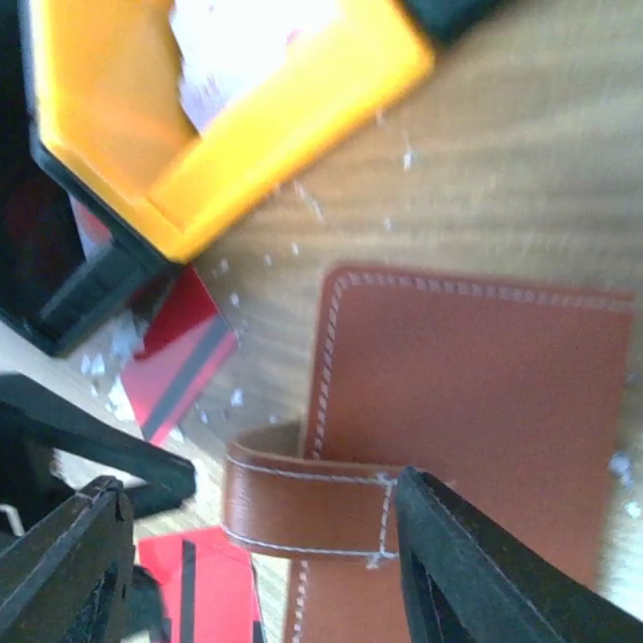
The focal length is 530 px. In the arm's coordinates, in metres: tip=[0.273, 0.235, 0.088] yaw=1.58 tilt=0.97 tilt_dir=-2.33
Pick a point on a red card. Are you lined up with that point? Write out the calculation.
Red card: at (204, 575)
Where the gripper would land if it went straight down: (307, 495)
Offset right in the image ≈ -0.124 m
Offset up in the image ≈ -0.056 m
Image right, in the arm's axes = (cos(yaw), sin(yaw)) = (cos(1.58), sin(1.58)) = (-0.009, 1.000)
Image up, in the arm's axes = (-sin(yaw), cos(yaw)) = (-1.000, -0.009)
Move = offset right × image right + offset up × image up = -0.124 × (-0.009, 1.000) + (-0.056) × (-1.000, -0.009) = (0.057, -0.123) m
Target = tip + move = (0.273, 0.235) + (0.057, -0.123) = (0.330, 0.112) m
Distance to move = √(0.057² + (-0.123)²) = 0.136 m
Lined up (within 0.02 m)? 0.136 ≥ 0.02, so no
